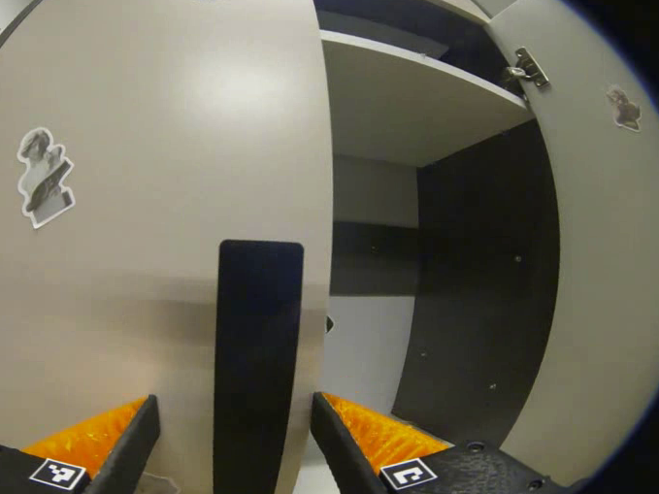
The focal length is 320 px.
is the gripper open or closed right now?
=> it's open, with a wide gap between the two fingers.
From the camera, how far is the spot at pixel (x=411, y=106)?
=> 11.2 inches or so.
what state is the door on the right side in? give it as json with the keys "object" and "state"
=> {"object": "right door", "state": "open"}
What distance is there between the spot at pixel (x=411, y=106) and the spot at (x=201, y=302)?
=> That's roughly 11.4 inches.
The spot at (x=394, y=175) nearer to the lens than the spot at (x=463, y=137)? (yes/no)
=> No
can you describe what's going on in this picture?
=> a gripper with orange fingers is in front of a pale cabinet, near a long black strip on the left door. the right door is swung open, showing a mostly empty inside with a light shelf and a dark side wall. there's a cutout-style sticker on each door.
